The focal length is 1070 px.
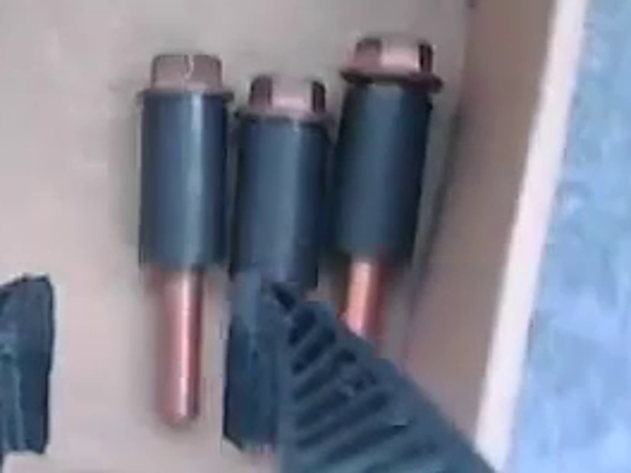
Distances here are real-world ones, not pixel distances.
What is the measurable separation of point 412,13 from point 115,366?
9.6cm

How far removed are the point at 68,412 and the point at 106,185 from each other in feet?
0.156

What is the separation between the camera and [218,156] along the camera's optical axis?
21.1 centimetres

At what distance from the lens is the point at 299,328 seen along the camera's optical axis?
0.118m

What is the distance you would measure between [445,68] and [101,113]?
0.072 metres

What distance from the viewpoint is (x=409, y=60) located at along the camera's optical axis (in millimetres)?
210

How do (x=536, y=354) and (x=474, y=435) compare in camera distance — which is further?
(x=536, y=354)

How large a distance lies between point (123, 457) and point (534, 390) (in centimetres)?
8.4

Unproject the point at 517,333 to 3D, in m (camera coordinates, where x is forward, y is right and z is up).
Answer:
(0.161, 0.029, -0.014)

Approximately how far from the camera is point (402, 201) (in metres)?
0.209

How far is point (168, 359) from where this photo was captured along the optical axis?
0.704 feet

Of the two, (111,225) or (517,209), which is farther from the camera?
(111,225)

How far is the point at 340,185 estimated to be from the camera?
0.212 meters

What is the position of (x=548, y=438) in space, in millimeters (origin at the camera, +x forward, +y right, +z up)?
(226, 45, -39)

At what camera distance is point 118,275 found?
223 mm

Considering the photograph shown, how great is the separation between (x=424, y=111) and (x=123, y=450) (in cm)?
9.2

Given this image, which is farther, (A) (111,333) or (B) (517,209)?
(A) (111,333)

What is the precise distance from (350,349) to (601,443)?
127 millimetres

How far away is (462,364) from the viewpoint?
17.8cm

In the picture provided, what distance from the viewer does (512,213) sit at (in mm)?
163

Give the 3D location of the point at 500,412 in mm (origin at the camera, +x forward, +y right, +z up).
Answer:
(161, 26, -25)
